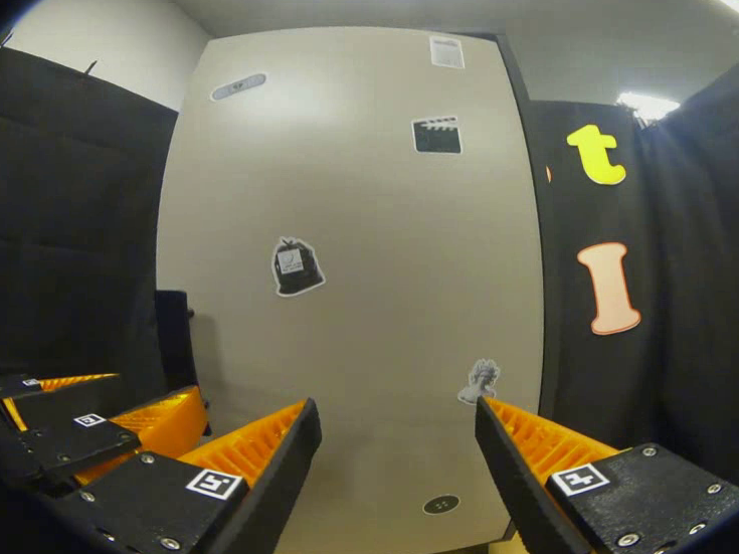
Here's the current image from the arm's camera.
Question: Say which is more distant from the camera: the point at (622, 166) or the dark bag-shaped sticker located at (297, 267).
Answer: The point at (622, 166), by depth.

Question: Where along the depth axis is the point at (594, 400), counting from the camera? (in cm)
Answer: Maybe 66.3 cm.

Question: Tell me by how much the point at (630, 182) is farther from the camera than the point at (295, 132). (in cm)
Answer: Just about 50.1 cm.

Question: dist the dark bag-shaped sticker located at (297, 267) to the point at (622, 166)? (in cm)
Answer: Straight line: 109.8 cm.

Question: Of the two, the point at (318, 155) and the point at (609, 111), which is closest to the camera?
Answer: The point at (318, 155) sits closer.

Question: Please tell me the depth of the point at (442, 110) as seen from the camera. (in cm)
Answer: It's roughly 24.4 cm from the lens.

